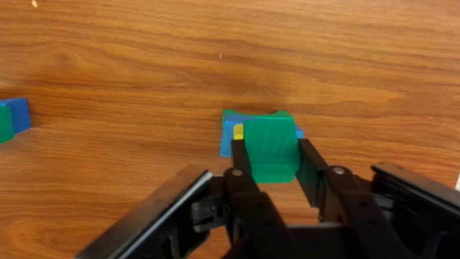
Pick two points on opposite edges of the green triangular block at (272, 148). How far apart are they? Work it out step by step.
Real size ≈ 3.8 cm
Edges: (266, 116), (279, 183)
Size in pixels = √((279 - 266)² + (183 - 116)²) = 68 px
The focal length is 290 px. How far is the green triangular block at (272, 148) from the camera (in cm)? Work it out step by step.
Distance from the camera = focal length × real size / size in pixels = 290 × 3.8 / 68 = 16.2 cm
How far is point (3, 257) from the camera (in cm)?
32.8
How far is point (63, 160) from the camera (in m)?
0.290
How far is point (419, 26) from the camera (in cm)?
24.5
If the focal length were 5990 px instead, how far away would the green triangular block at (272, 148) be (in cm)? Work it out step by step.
Distance from the camera = focal length × real size / size in pixels = 5990 × 3.8 / 68 = 334.7 cm
